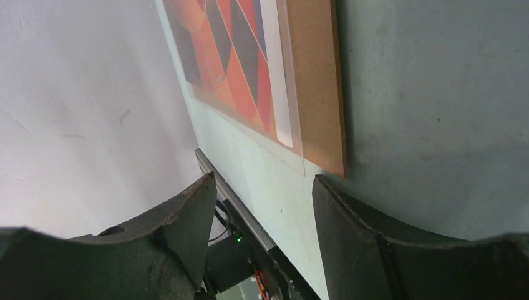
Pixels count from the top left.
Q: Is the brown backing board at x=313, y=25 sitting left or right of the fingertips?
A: Right
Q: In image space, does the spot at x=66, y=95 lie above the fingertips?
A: Yes
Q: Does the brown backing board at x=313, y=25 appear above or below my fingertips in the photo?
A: Above
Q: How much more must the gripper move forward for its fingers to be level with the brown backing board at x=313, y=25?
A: 2.3 centimetres
